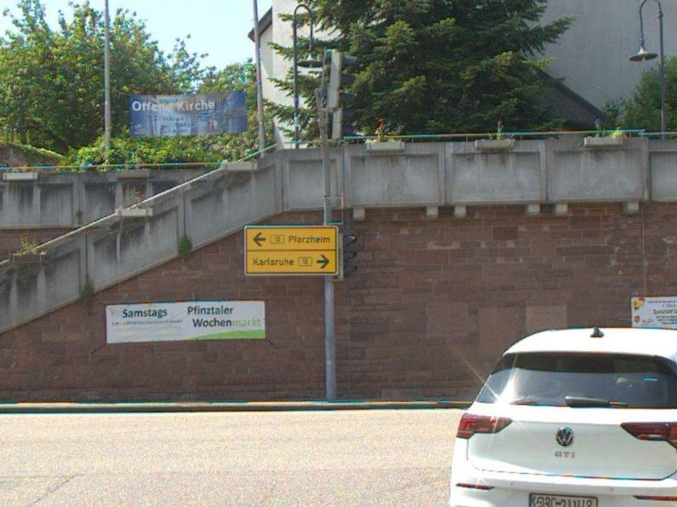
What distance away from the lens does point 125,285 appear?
29673 millimetres

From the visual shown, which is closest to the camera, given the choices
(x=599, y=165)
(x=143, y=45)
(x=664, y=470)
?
(x=664, y=470)

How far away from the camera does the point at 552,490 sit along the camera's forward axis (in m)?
7.68

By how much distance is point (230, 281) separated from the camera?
29327mm

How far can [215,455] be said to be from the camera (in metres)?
15.0

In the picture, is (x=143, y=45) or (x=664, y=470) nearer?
(x=664, y=470)

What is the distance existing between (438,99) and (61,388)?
13.3m

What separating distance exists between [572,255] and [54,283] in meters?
11.4

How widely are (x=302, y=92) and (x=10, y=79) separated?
1642 cm

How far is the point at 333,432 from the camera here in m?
17.7

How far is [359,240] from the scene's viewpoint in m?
29.6

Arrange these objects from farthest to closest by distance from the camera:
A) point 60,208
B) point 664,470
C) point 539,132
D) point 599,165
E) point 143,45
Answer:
point 143,45
point 539,132
point 60,208
point 599,165
point 664,470

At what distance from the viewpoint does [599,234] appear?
97.0 ft

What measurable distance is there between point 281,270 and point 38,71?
23084 millimetres

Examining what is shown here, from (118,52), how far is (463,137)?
19.2m

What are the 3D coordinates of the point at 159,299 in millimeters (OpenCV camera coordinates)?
(-3935, 971, 29667)

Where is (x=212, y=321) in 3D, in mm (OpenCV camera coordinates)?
(-2758, 1429, 29523)

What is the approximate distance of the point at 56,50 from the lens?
4990 centimetres

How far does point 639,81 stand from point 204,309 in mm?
20284

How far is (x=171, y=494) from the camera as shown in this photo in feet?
37.9

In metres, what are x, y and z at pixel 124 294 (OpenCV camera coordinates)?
(-4.72, 0.87, 29.66)

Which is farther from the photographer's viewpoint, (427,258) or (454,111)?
(454,111)

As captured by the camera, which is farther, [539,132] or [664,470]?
[539,132]
